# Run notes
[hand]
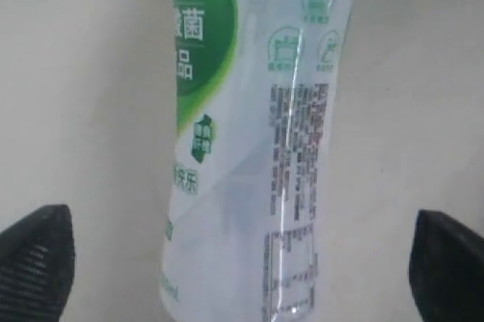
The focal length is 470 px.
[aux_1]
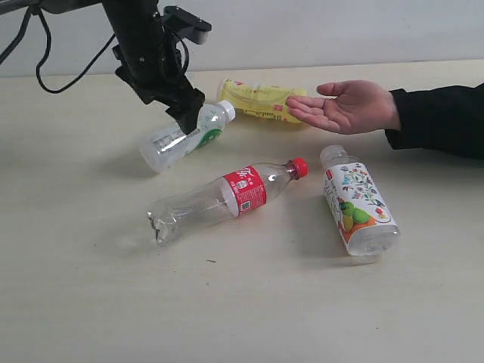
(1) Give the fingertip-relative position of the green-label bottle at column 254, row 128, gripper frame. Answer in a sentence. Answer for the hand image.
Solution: For the tool tip to get to the green-label bottle at column 254, row 128, move it 0.1 inches to the right, 0.6 inches up and 1.4 inches forward.
